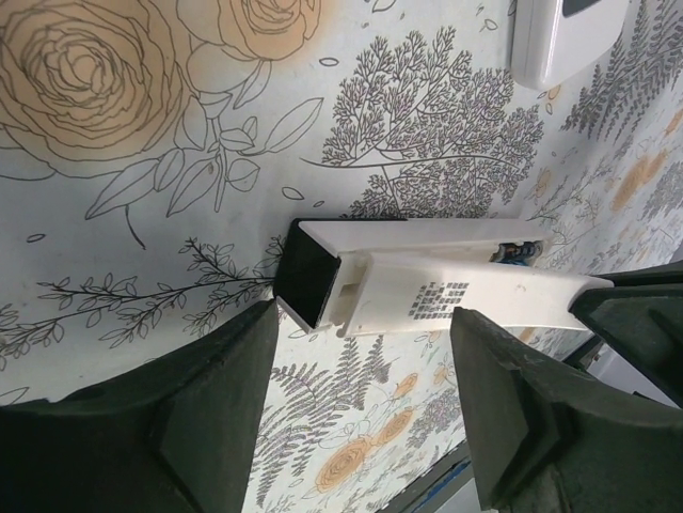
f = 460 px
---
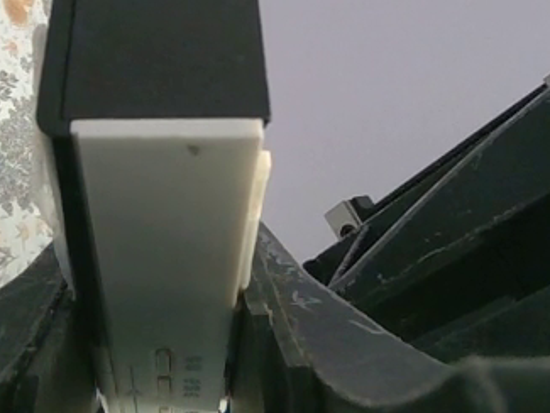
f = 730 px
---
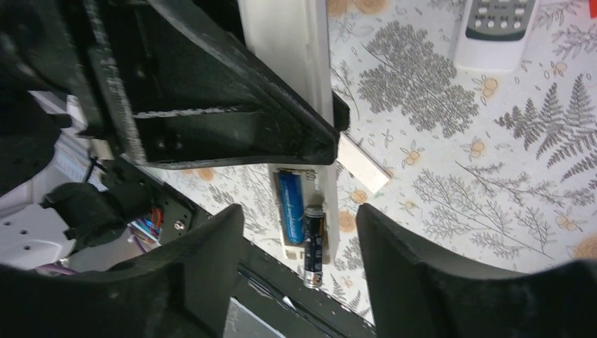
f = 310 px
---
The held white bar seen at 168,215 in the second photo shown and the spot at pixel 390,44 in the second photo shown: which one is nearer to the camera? the held white bar seen at 168,215 in the second photo shown
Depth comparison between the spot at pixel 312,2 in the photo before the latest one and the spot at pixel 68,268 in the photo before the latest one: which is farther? the spot at pixel 312,2 in the photo before the latest one
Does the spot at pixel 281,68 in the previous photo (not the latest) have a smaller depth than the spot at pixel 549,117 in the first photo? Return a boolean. false
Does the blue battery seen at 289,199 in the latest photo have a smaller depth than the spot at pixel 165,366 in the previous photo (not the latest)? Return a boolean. false
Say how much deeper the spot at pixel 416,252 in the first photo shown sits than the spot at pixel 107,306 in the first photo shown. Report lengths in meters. 0.032 metres
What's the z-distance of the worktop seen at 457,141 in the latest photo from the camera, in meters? 0.308 metres
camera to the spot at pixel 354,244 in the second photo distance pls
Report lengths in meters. 0.218 metres
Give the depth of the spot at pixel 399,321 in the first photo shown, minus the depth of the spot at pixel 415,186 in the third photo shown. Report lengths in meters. -0.184 metres
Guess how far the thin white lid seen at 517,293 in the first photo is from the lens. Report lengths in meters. 0.181 metres
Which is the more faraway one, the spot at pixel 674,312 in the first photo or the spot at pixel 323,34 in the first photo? the spot at pixel 674,312 in the first photo
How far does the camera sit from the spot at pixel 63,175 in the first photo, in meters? 0.096 metres
